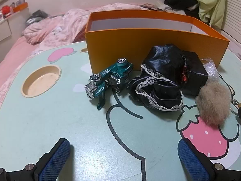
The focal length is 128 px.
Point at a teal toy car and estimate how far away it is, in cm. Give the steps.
Pixel: (110, 82)
Endpoints: (101, 71), (119, 92)
Size in pixels = √((119 − 101)² + (92 − 71)²) = 28 px
True size ≈ 3.3 cm
Distance from the camera = focal length × true size ÷ size in pixels = 128 × 3.3 ÷ 28 = 15.1 cm
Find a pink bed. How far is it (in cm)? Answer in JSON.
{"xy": [46, 26], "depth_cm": 67.5}
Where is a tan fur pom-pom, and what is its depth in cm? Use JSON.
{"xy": [212, 105], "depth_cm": 11.0}
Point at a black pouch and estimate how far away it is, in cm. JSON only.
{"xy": [193, 71], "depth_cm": 12.6}
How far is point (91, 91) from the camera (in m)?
0.13
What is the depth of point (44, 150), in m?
0.10
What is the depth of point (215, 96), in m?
0.11
